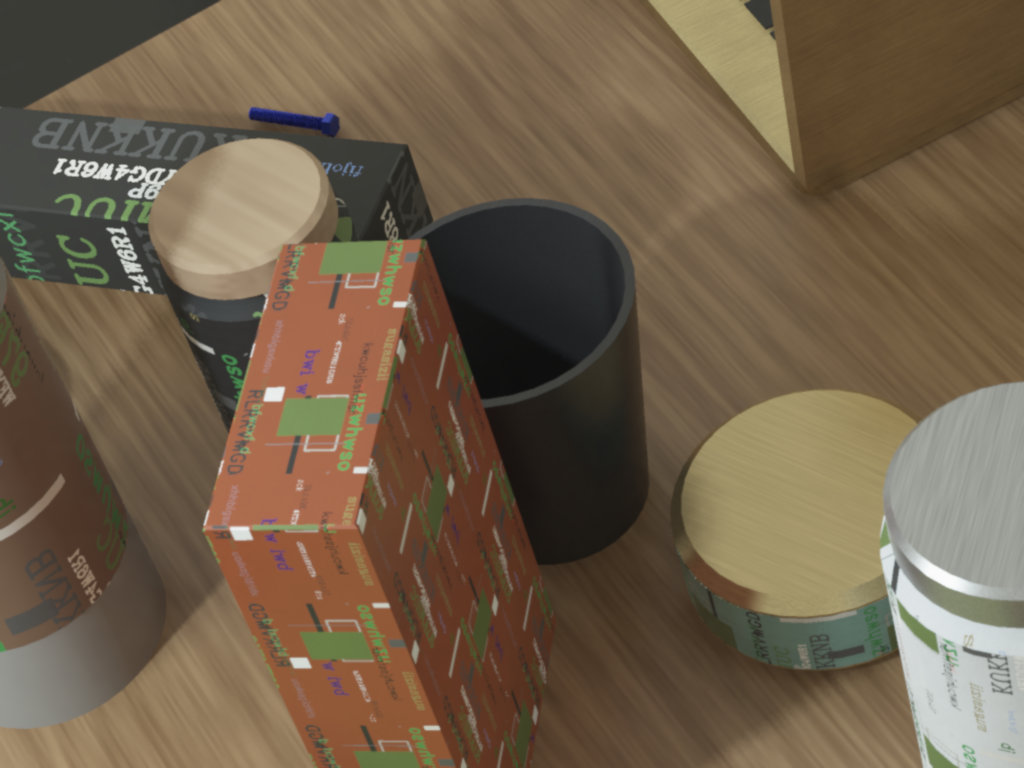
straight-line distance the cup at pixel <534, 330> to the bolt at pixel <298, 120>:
183 mm
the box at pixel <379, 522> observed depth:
737 mm
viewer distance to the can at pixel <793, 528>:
864 mm
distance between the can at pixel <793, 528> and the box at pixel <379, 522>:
171 mm
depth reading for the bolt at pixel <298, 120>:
1071 mm
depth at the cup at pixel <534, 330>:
928 mm
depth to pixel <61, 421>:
864 mm
